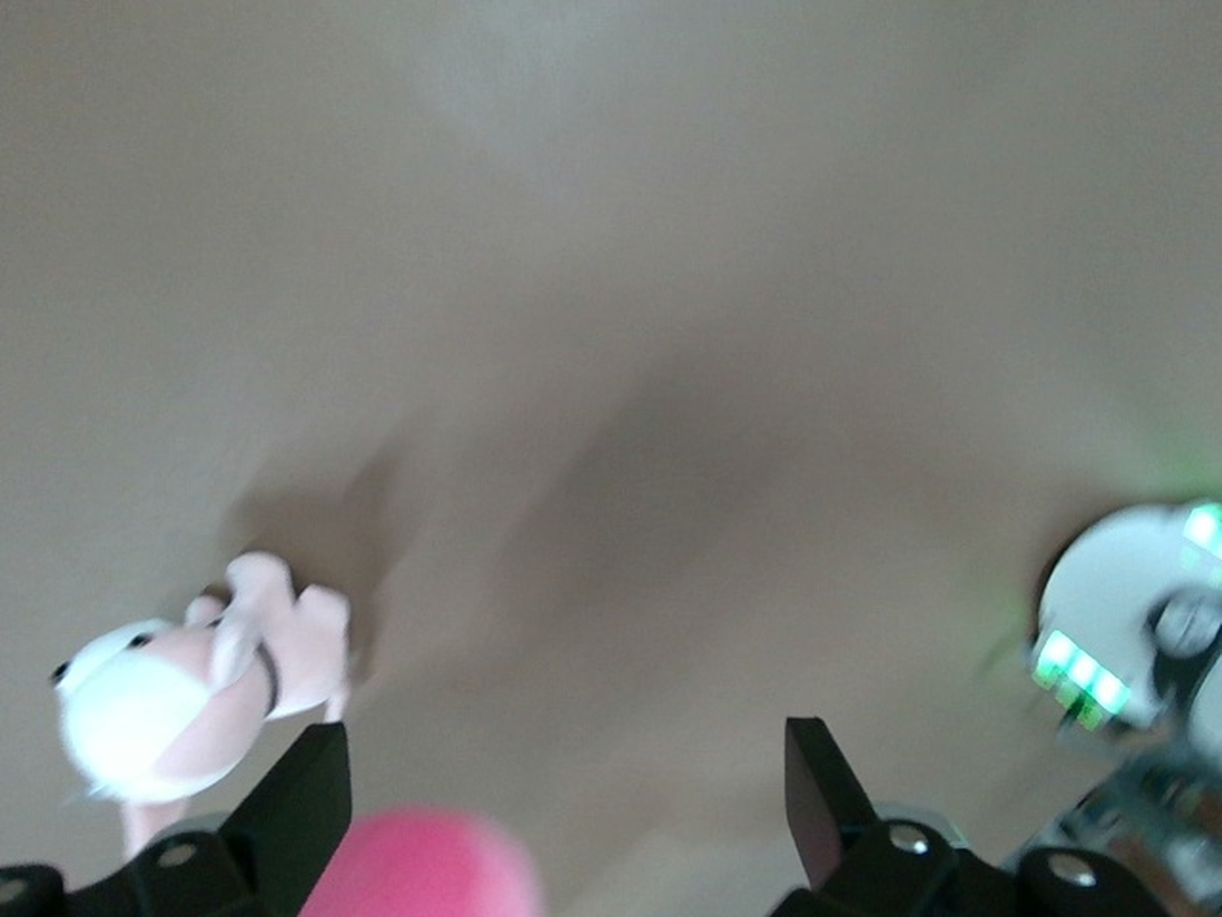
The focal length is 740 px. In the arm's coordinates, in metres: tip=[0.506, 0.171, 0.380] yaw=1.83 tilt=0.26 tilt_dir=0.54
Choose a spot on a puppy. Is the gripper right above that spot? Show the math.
Puppy: pixel (170, 700)
Where the gripper would land: (554, 353)
Offset right in the image ≈ -0.224 m
Offset up in the image ≈ -0.159 m
Image right, in the arm's axes = (cos(yaw), sin(yaw)) = (cos(1.83), sin(1.83)) = (-0.256, 0.967)
Image up, in the arm's axes = (-sin(yaw), cos(yaw)) = (-0.967, -0.256)
Move = offset right · image right + offset up · image up = -0.224 · (-0.256, 0.967) + (-0.159) · (-0.967, -0.256) = (0.211, -0.176) m
Target = tip + move = (0.506, 0.171) + (0.211, -0.176) = (0.717, -0.005) m
Distance to move = √(0.211² + (-0.176)²) = 0.275 m
Lined up (within 0.02 m)? 0.275 ≥ 0.02, so no
